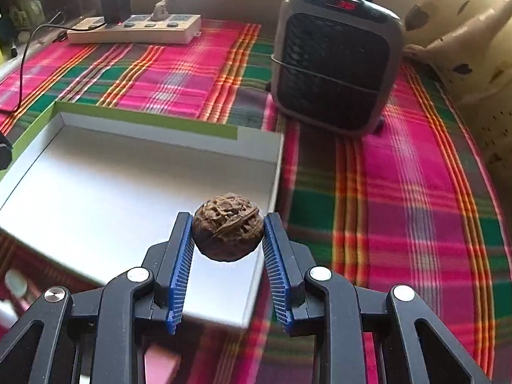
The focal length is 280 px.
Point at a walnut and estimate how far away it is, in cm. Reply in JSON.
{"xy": [228, 224], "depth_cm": 10.8}
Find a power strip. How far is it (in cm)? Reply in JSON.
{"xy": [177, 28], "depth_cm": 40.5}
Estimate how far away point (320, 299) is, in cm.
6.9
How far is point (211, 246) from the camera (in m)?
0.108
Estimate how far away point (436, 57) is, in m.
0.352
